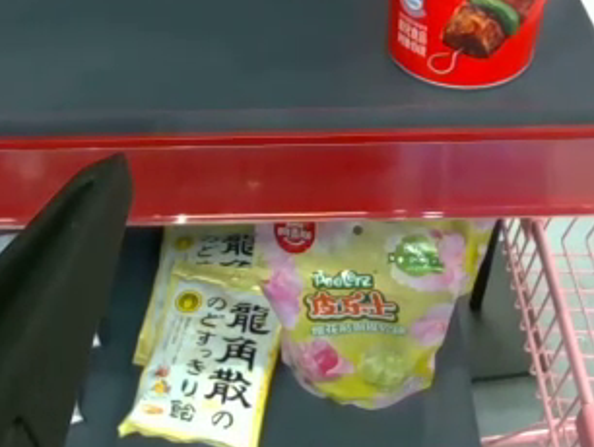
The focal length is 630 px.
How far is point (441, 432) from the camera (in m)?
0.592
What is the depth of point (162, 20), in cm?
31.8
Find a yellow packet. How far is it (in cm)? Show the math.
Position in the image: (202, 389)
Opposite edges: (187, 441), (223, 268)
Size in the image = sqrt((223 - 187)**2 + (441 - 268)**2) = 177 px
Physical size ~ 18.2 cm
Distance = focal length * physical size / size in the image = 630 * 18.2 / 177 = 64.8 cm
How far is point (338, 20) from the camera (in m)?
0.314
